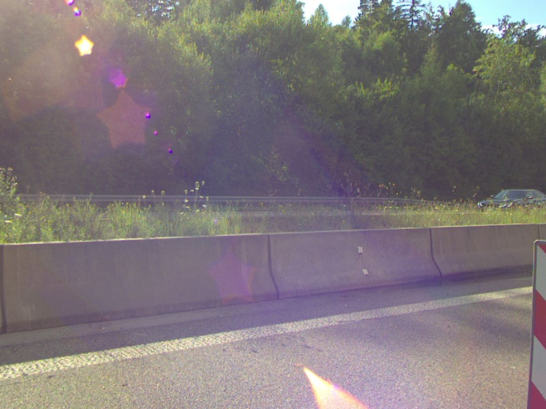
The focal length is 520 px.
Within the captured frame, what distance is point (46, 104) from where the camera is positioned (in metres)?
25.1

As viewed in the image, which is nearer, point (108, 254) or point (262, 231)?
point (108, 254)

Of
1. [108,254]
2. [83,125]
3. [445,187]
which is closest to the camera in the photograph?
[108,254]

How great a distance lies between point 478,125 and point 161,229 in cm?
4884

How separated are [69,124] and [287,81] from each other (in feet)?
51.3

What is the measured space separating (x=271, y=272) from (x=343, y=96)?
33751mm

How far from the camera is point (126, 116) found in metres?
27.5

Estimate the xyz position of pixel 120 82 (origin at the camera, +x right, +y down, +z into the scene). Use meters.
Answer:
(-8.32, -6.41, 27.48)

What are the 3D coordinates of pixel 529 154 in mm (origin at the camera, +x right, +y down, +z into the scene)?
(24535, -4806, 54883)

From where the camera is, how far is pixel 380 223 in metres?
9.52

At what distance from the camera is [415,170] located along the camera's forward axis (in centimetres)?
4558

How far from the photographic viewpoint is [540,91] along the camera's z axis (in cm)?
5690

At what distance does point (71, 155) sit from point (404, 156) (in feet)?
94.6

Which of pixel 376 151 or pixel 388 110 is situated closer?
pixel 376 151

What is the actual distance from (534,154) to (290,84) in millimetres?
31426

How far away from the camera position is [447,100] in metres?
46.7

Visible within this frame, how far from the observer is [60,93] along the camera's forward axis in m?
25.1

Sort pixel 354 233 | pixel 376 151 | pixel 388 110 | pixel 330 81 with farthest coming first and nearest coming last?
pixel 388 110 → pixel 376 151 → pixel 330 81 → pixel 354 233

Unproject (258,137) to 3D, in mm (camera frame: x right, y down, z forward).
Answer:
(-966, -4199, 33855)

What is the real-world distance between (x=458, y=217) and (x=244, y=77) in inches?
1005

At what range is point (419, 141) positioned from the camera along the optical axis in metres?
46.1

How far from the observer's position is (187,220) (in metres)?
6.83
